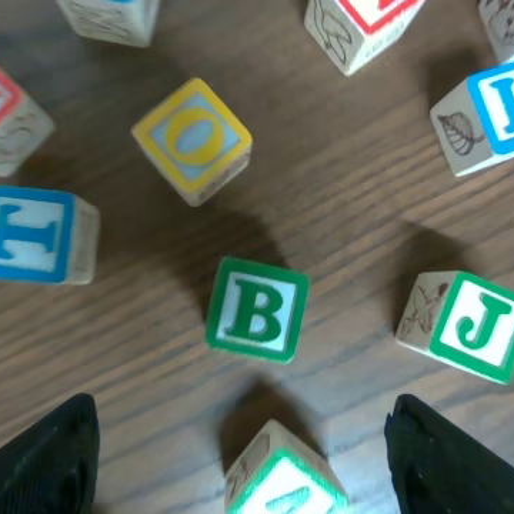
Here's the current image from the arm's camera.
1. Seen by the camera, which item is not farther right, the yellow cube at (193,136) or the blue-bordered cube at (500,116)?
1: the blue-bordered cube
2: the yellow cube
2
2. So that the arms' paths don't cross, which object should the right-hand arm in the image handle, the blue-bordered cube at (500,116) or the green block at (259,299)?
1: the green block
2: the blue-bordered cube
2
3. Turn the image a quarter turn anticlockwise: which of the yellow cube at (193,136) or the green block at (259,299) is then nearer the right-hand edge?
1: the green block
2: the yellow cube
1
